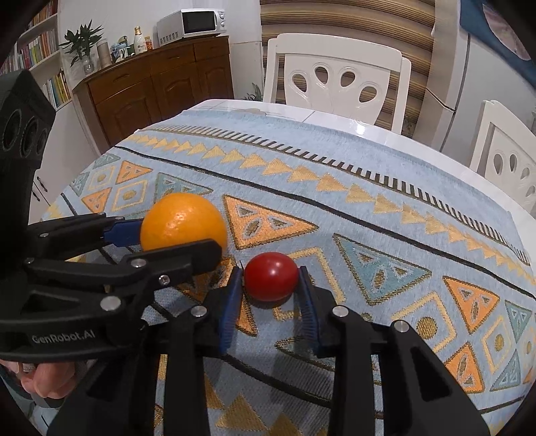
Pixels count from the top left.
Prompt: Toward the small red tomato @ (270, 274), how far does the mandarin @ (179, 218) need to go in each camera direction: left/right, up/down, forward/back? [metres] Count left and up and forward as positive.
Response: -0.049, -0.029, +0.002

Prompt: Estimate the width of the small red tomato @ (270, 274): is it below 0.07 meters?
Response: Yes.

